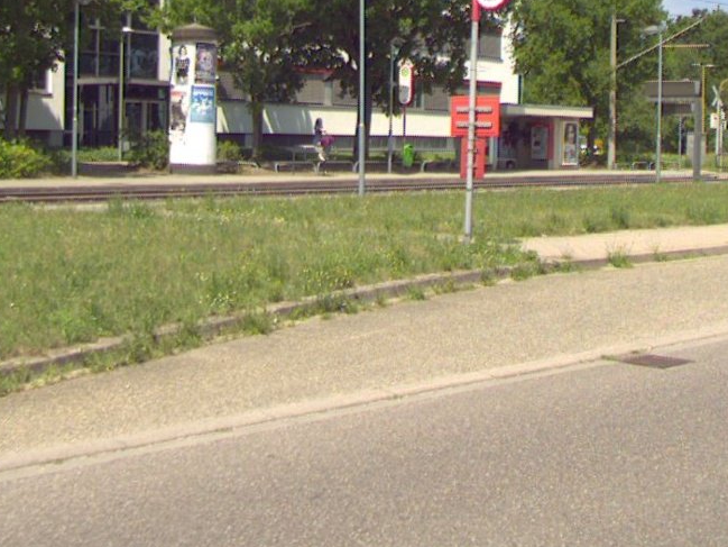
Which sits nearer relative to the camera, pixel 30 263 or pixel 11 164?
pixel 30 263

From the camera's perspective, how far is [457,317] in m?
9.92

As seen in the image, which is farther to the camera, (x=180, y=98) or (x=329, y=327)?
(x=180, y=98)

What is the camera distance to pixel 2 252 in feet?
34.5

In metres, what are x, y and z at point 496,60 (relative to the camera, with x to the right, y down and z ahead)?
(7.84, -12.24, 66.07)

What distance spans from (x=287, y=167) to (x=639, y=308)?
95.9 ft

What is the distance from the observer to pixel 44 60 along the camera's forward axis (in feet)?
119

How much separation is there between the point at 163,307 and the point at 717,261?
28.9 ft

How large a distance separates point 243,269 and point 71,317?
2.21 meters

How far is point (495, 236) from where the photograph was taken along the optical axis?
45.0 ft

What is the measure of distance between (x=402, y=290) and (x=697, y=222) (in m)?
9.52

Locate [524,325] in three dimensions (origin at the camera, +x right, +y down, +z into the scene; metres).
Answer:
(1.35, 0.41, 9.70)

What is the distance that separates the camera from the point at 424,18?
3853cm

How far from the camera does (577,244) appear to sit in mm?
14868

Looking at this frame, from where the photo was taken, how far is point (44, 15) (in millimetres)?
30303

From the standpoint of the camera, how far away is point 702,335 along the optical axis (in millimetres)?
9790

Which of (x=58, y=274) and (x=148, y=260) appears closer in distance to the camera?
(x=58, y=274)

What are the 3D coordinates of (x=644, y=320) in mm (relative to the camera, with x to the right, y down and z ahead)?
(2494, 383, 10249)

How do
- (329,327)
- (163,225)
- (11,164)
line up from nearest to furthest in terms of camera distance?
(329,327) → (163,225) → (11,164)

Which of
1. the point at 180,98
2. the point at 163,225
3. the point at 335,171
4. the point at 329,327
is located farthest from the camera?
the point at 335,171

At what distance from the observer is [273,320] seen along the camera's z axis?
8.90 meters

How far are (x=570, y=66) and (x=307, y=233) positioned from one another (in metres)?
40.8

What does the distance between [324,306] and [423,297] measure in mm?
1337
